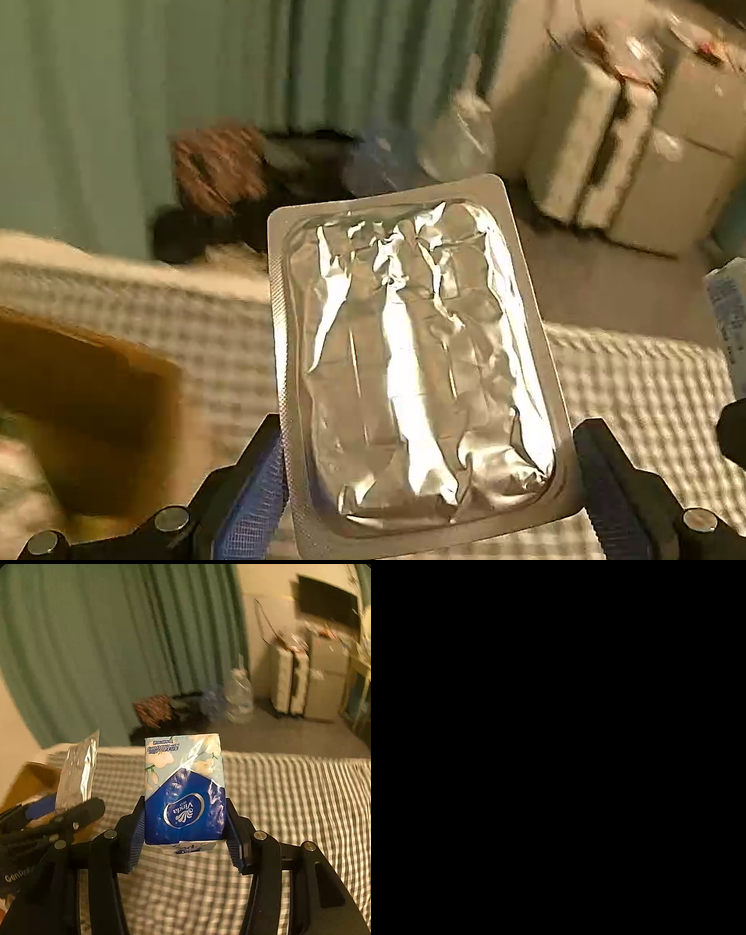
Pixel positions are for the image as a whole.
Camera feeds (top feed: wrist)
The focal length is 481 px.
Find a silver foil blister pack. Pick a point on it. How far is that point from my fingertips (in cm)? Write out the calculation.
Where the fingertips would meet: at (434, 425), depth ≈ 13.1 cm
Silver foil blister pack: at (415, 368), depth ≈ 11.2 cm
Ahead = object depth - fingertip depth = 11.2 - 13.1 = -1.9 cm
Right of the fingertips ≈ -0.5 cm
Down from the fingertips ≈ -1.9 cm
Straight-line distance = √(ahead² + right² + down²) = √((-1.9)² + (-0.5)² + (-1.9)²) = 2.7 cm
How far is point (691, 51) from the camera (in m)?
1.298
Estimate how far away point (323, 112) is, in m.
1.901
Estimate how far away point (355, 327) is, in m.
0.115
